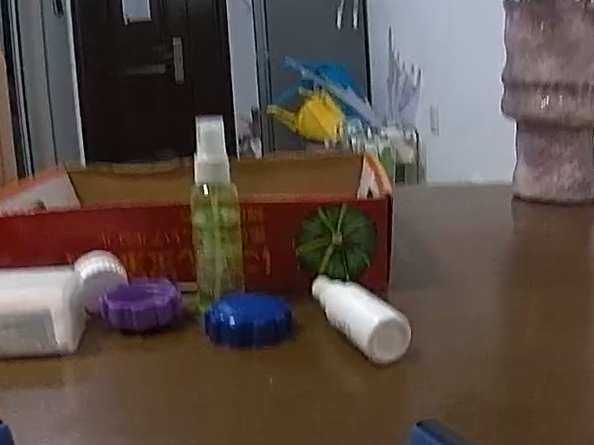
Scanning this photo from top to bottom, which do you reach first, the purple lid @ (x=141, y=306) or the green spray bottle @ (x=214, y=216)? Format: JSON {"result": "the green spray bottle"}
After rotating the image a quarter turn to the right, would the green spray bottle @ (x=214, y=216) sit below or above the small white bottle @ (x=360, y=316)? Format: JSON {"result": "above"}
Switching this landscape shot to portrait by rotating it 90 degrees to the left, is the green spray bottle @ (x=214, y=216) above or below the small white bottle @ (x=360, y=316)? Format: JSON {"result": "below"}
To protect a centred gripper from the red cardboard box @ (x=123, y=234), on which side should a bumper pad go, right or left? Format: JSON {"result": "left"}
When the red cardboard box @ (x=123, y=234) is dragged toward the photo's centre, which side of it leads, left or right? Format: JSON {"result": "right"}
